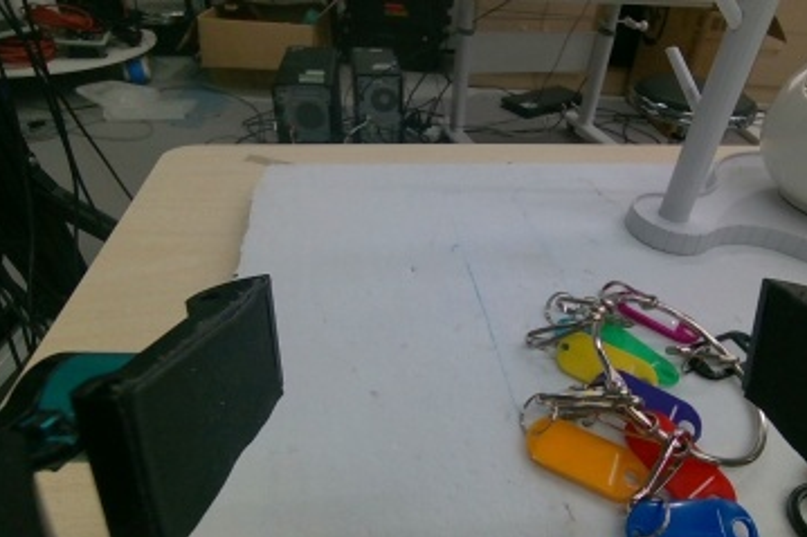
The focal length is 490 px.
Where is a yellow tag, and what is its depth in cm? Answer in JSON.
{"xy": [569, 452], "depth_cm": 19.2}
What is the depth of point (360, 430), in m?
0.198
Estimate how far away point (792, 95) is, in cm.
33.0
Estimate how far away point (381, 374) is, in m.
0.221
